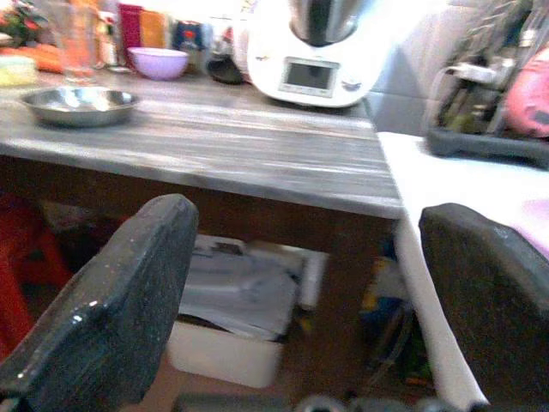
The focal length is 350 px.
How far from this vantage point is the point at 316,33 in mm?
713

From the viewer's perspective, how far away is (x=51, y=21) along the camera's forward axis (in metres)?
0.662

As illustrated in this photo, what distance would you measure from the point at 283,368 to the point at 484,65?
34.92 inches

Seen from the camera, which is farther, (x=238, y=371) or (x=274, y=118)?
(x=238, y=371)

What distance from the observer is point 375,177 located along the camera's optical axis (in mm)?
422

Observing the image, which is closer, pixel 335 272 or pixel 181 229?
pixel 181 229

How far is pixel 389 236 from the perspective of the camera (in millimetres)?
381

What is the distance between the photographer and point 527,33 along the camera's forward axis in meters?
0.599

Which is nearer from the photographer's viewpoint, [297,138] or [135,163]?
[135,163]

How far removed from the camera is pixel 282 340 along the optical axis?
32.19 inches

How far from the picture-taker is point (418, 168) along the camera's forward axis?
0.490m

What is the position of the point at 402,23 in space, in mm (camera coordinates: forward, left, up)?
(907, -329, 460)

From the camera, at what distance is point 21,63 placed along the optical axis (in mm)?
646

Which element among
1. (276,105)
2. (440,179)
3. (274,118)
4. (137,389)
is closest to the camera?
(137,389)

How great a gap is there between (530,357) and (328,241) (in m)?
0.347

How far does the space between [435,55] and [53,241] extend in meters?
1.115

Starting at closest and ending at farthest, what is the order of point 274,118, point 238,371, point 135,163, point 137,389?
1. point 137,389
2. point 135,163
3. point 274,118
4. point 238,371

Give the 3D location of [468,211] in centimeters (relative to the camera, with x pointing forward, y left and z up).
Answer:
(8.9, -4.9, -0.3)

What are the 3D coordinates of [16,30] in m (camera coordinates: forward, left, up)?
(0.882, 0.652, 0.428)

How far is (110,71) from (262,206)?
731mm

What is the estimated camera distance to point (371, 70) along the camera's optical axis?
69.4 centimetres

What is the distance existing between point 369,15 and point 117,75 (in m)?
0.603

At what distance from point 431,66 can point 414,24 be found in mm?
118
